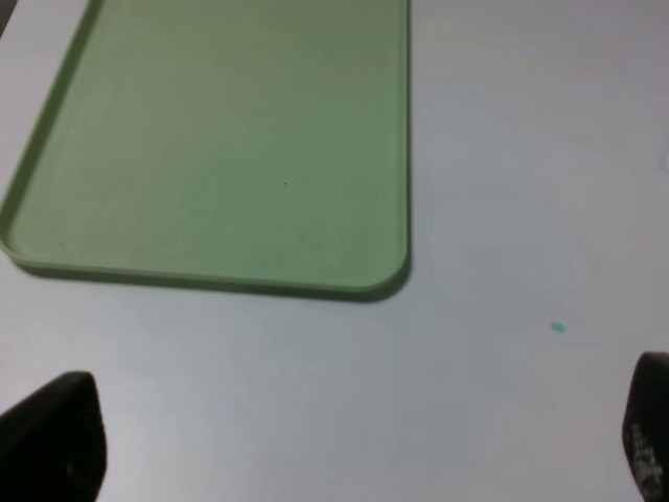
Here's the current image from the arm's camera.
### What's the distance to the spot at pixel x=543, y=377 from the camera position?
0.377 m

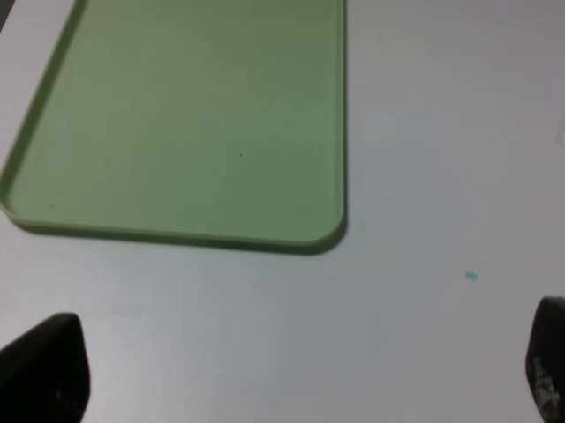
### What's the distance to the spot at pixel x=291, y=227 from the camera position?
0.408 m

